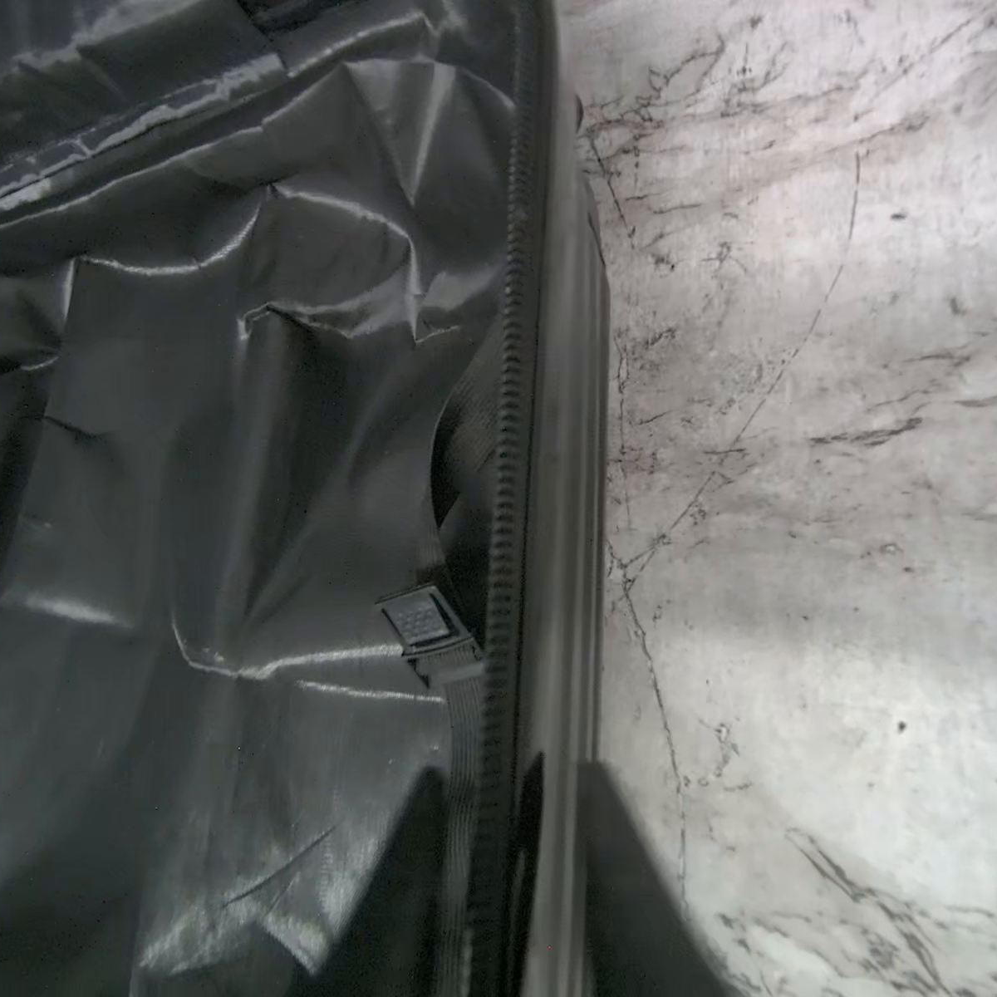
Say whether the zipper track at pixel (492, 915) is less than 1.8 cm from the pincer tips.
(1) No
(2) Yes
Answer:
1
